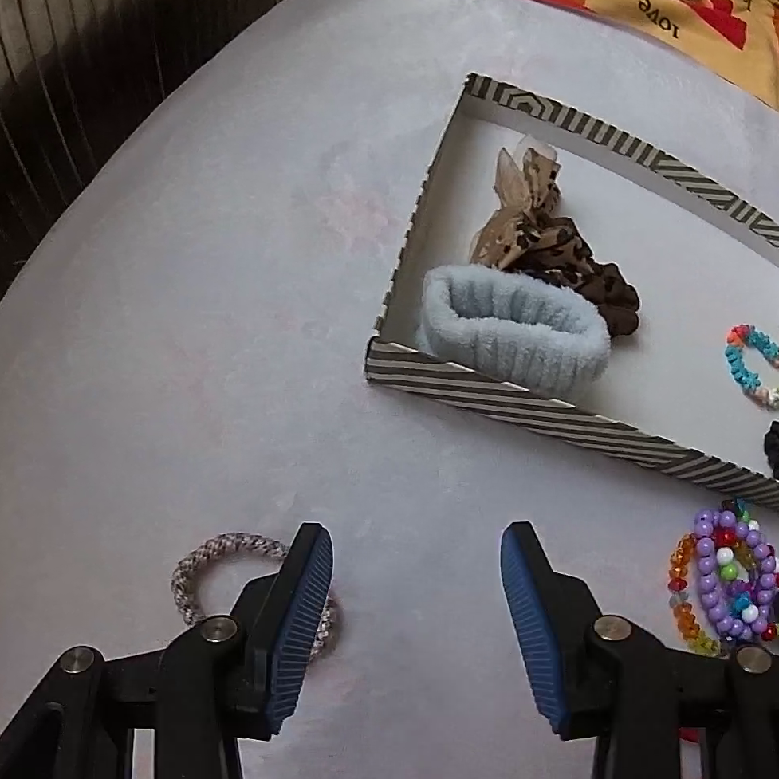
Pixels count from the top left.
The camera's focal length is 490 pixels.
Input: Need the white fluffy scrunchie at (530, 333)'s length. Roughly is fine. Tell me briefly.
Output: Maybe 77 millimetres.
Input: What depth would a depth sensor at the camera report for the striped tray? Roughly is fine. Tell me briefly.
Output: The depth is 193 millimetres.
